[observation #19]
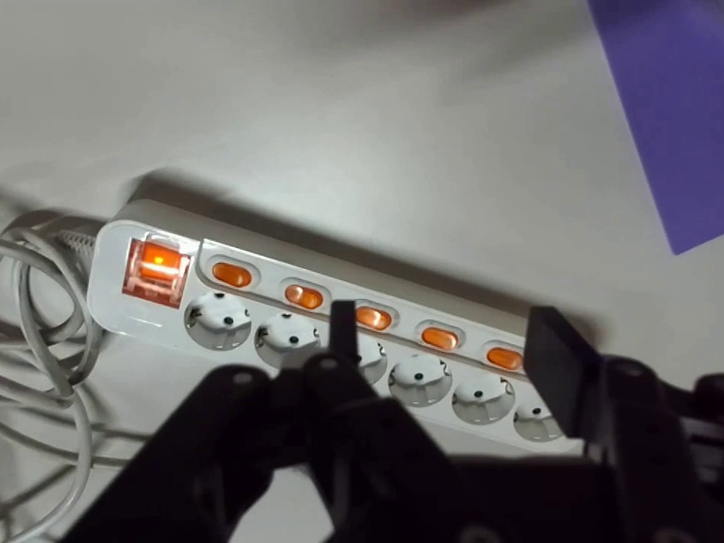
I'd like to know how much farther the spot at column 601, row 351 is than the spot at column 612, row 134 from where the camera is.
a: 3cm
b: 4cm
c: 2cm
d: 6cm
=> d
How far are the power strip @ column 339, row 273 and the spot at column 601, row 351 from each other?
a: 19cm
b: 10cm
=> a
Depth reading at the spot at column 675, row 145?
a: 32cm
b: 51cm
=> a
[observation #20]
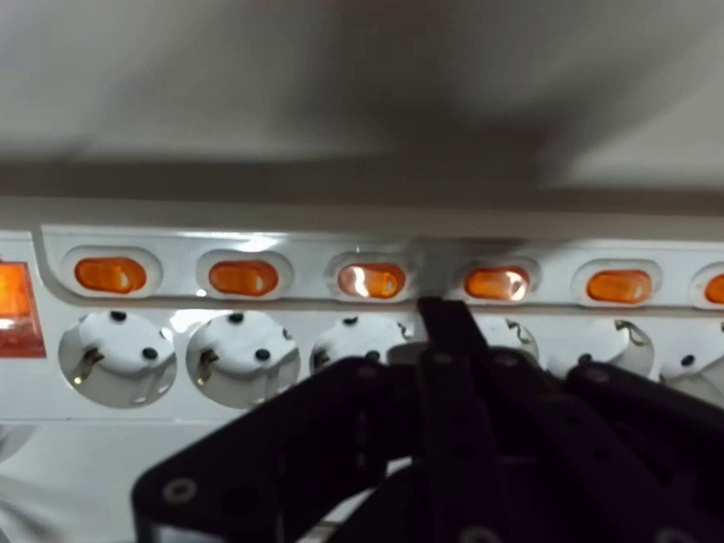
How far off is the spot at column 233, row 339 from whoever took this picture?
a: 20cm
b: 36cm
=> a
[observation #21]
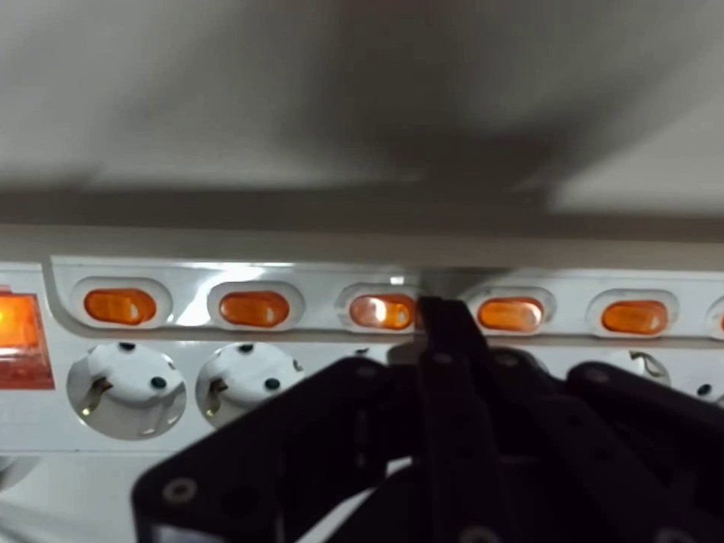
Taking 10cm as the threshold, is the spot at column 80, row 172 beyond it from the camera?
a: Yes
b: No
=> a
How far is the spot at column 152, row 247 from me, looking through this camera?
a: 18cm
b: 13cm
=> a
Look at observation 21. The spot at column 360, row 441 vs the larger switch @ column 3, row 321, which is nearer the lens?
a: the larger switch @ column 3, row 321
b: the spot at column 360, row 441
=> b
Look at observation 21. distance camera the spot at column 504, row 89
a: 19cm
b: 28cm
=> a
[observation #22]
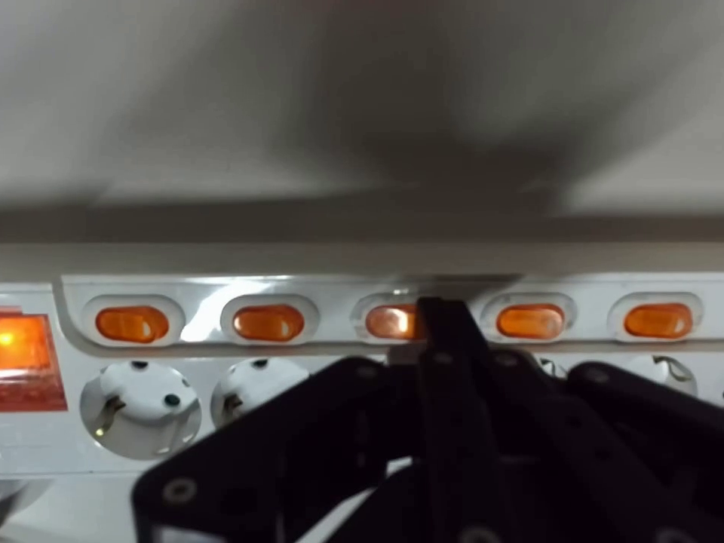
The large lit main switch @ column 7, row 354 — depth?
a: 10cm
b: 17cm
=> b
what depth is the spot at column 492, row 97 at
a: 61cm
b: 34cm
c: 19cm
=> c
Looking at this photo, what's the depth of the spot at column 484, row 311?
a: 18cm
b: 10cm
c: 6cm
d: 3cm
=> a
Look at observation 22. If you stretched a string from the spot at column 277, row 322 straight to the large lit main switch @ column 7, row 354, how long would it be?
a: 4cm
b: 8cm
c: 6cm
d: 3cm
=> b
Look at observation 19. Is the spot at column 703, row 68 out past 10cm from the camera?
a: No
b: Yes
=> b
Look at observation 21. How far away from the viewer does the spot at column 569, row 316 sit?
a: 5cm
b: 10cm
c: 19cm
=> c
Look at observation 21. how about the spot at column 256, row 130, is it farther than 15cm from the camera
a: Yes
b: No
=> a
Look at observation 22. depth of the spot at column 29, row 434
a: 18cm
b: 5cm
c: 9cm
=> a
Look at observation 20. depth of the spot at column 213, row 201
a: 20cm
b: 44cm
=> a
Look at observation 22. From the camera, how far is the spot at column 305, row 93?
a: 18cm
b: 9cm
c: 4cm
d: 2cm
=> a
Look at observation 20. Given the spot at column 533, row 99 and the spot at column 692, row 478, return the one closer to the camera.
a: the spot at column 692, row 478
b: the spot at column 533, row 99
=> a
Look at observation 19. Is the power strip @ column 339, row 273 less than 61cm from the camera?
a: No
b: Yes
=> b
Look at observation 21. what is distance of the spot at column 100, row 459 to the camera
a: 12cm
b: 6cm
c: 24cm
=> c
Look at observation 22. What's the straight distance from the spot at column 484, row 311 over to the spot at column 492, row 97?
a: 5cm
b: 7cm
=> b
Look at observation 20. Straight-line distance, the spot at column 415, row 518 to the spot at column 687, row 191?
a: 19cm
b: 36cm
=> a
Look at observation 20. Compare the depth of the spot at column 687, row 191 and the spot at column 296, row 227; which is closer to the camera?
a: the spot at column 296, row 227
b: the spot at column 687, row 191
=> a
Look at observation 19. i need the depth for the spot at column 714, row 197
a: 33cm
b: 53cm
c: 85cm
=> a
